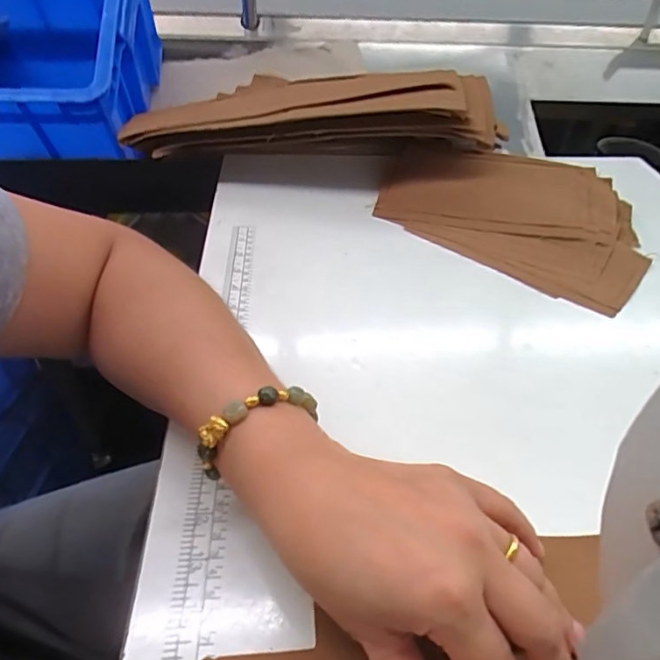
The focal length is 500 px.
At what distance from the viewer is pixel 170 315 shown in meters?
0.291

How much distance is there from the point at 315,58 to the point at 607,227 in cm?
55.2

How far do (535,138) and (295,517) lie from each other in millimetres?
774

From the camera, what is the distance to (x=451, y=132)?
0.514m

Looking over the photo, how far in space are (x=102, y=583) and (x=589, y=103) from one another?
97.5cm

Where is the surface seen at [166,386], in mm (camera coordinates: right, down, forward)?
(-90, 32, 275)

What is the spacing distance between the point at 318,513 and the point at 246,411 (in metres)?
0.066

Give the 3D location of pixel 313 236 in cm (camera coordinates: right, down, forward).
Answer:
(-1.6, -8.9, 48.3)

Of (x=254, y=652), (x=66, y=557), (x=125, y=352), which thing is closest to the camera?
(x=254, y=652)

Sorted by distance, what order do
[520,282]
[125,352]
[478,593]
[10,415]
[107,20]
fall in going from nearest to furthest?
[478,593]
[125,352]
[520,282]
[107,20]
[10,415]

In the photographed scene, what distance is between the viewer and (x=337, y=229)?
494 millimetres

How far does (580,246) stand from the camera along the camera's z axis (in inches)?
18.74

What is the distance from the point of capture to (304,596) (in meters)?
0.238

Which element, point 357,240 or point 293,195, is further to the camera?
point 293,195

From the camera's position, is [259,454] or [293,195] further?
[293,195]

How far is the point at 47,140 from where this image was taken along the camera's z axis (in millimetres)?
586

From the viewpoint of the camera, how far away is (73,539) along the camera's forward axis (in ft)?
1.277

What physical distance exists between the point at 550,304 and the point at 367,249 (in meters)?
0.167

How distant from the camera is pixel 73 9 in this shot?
0.758 meters

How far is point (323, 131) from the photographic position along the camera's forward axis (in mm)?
519

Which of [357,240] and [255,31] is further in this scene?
[255,31]

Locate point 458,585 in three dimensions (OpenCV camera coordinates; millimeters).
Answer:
(48, 95, 181)

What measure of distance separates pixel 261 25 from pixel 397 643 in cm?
92.3
